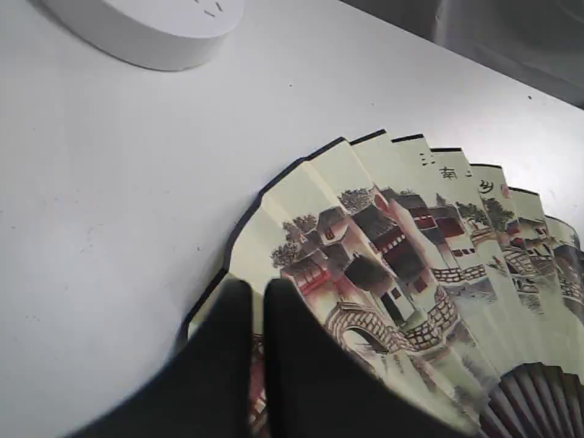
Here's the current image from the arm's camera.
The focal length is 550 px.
| pixel column 199, row 19 distance from lens | 347 mm |
| depth reading for pixel column 302, row 117 | 421 mm |
| deeper object, pixel column 212, row 151 vs pixel column 424, row 159 | pixel column 424, row 159 |
| 3D distance between pixel column 445, row 400 and pixel column 489, row 339 | 87 mm |
| distance from camera to pixel column 167, row 81 | 349 mm |
